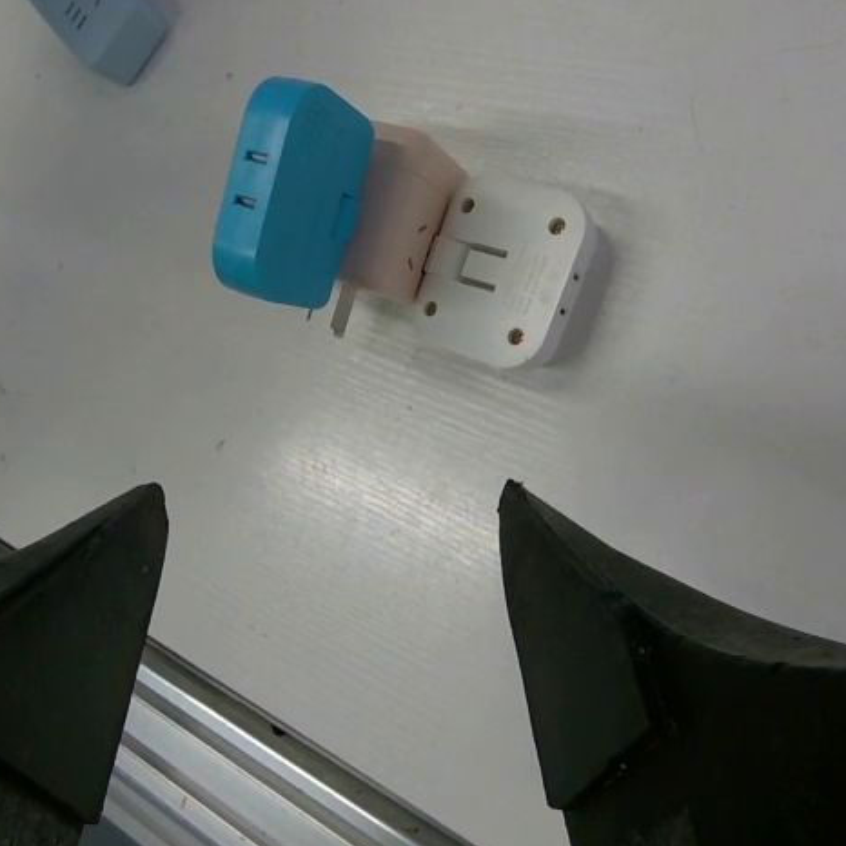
- Copying the photo's arrangement of the blue adapter at [289, 213] and the white adapter at [511, 255] onto a shelf, which side would the white adapter at [511, 255] occupy, left or right?
= right
- Working up from the photo's lower edge, would the white adapter at [511, 255] be met sooner than the light blue charger plug at [111, 22]?
= yes
- If x-coordinates increased from the right edge toward the left edge, would the white adapter at [511, 255] have a lower x-coordinate than the light blue charger plug at [111, 22]?
= yes
- Trimming the image from the bottom edge upward, which of the blue adapter at [289, 213] or the light blue charger plug at [111, 22] stays visible longer?
= the light blue charger plug
- In image pixels, stepping by dx = x of the blue adapter at [289, 213] minus x of the light blue charger plug at [111, 22] moves you which way, left or right?
= right
